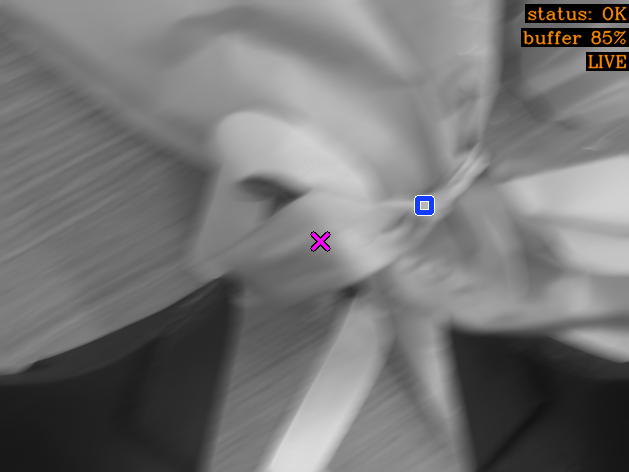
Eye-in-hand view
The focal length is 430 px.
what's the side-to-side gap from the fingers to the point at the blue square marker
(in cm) right by 2.8 cm
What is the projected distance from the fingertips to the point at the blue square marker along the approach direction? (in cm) 1.4 cm
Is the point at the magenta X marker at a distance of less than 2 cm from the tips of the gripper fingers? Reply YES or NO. NO
